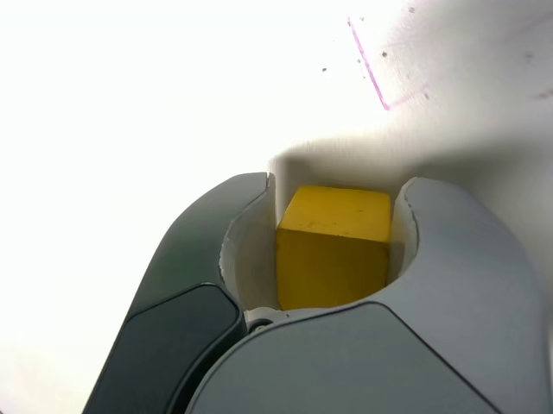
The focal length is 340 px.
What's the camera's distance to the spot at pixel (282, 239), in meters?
0.122 meters
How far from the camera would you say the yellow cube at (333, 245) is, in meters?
0.117 meters
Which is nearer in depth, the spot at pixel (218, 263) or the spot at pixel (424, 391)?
The spot at pixel (424, 391)
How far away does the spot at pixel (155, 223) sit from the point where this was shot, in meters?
0.200 meters
